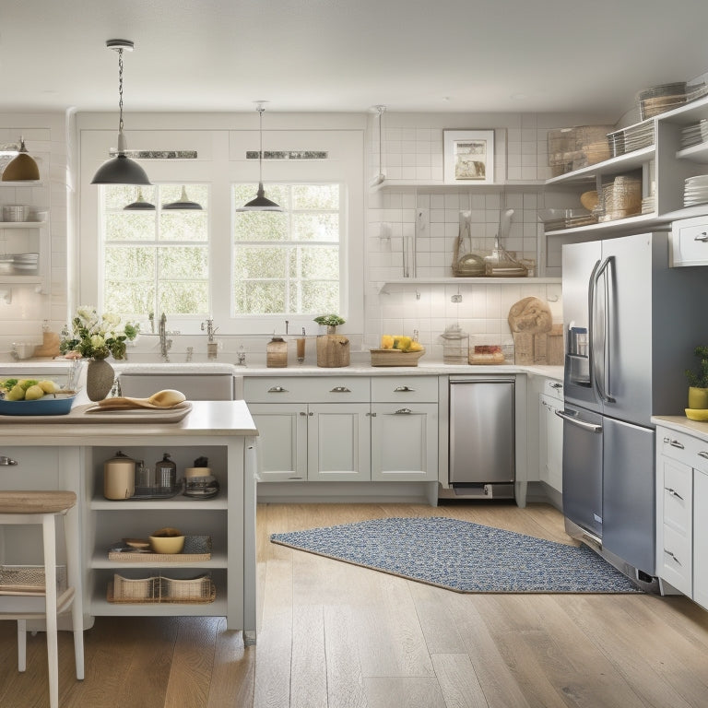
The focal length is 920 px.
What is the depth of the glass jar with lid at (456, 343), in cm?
675.0
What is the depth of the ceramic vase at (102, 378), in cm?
426.2
